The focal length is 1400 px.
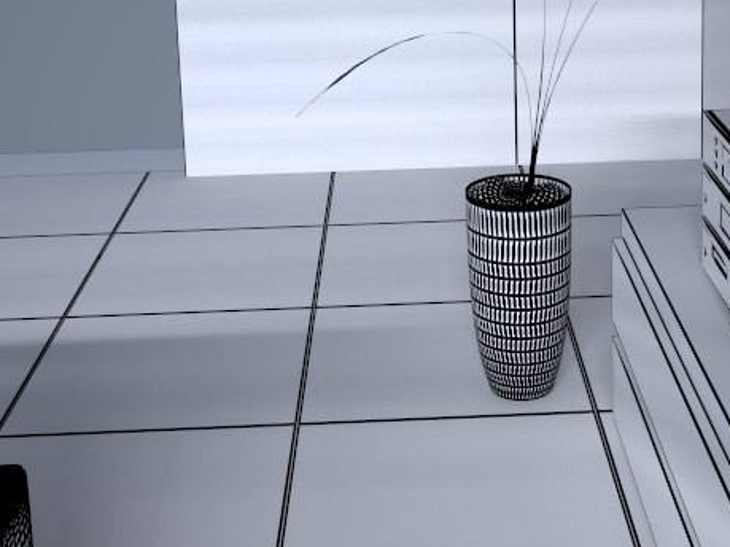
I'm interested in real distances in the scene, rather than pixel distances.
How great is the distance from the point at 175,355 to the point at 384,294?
0.56m

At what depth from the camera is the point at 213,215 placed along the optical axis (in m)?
4.20

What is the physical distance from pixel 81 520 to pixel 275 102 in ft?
6.84

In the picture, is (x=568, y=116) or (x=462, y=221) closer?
(x=462, y=221)

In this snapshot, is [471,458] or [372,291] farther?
[372,291]

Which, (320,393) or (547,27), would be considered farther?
(547,27)

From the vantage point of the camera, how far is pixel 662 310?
7.61 feet

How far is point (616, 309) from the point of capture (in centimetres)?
268

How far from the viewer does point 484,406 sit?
2.97m

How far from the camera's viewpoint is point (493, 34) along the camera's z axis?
4383 millimetres

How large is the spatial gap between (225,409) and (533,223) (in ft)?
2.48

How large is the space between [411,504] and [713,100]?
215cm

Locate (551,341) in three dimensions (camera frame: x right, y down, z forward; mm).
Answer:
(377, 135, 2896)

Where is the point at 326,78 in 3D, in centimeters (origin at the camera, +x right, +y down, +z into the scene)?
(-12, -61, 445)

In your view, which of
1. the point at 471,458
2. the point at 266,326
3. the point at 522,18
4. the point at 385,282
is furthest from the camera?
the point at 522,18

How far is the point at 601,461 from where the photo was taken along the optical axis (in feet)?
8.97

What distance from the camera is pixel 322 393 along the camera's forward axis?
3.06 m

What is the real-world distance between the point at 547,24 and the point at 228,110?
3.46 feet

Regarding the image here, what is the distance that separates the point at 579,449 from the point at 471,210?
1.64 feet

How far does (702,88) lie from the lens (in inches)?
175

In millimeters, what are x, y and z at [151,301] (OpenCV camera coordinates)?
(-526, 62, 3592)

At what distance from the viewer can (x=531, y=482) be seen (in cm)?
268

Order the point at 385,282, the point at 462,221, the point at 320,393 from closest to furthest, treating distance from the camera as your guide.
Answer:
the point at 320,393
the point at 385,282
the point at 462,221
